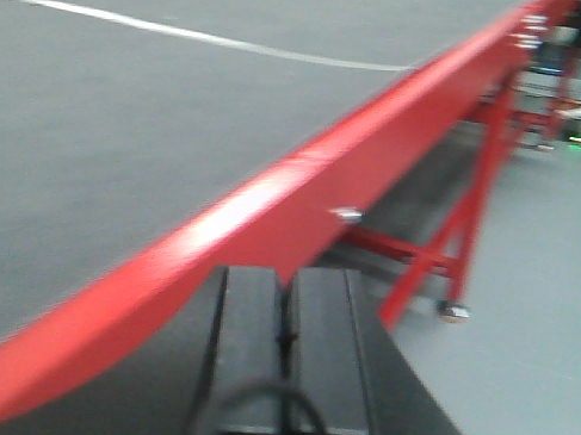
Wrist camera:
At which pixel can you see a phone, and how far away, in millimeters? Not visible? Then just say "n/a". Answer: n/a
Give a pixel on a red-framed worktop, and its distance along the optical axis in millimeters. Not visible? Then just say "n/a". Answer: column 263, row 210, 402 millimeters
